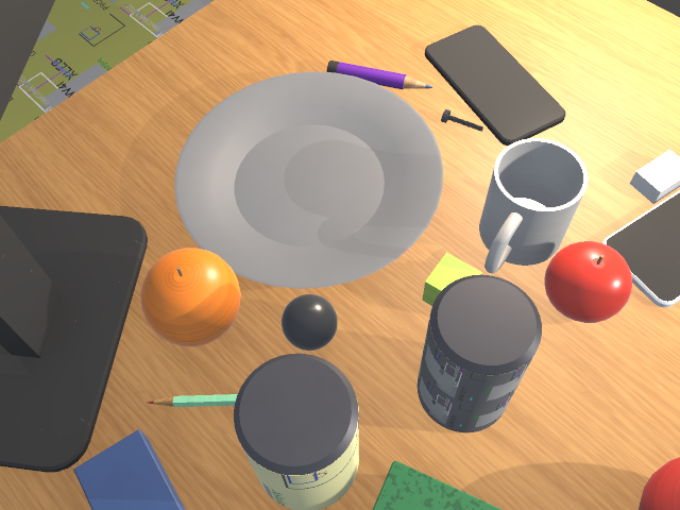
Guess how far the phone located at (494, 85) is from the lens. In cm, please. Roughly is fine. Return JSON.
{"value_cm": 68}

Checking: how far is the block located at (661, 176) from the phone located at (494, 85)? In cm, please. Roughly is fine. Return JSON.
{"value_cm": 17}

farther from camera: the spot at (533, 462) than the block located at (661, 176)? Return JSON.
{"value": false}

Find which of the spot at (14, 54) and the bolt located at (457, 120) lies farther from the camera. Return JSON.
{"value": "bolt located at (457, 120)"}

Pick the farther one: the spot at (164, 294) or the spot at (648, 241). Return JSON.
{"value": "spot at (648, 241)"}

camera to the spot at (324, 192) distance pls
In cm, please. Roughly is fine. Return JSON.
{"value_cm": 63}

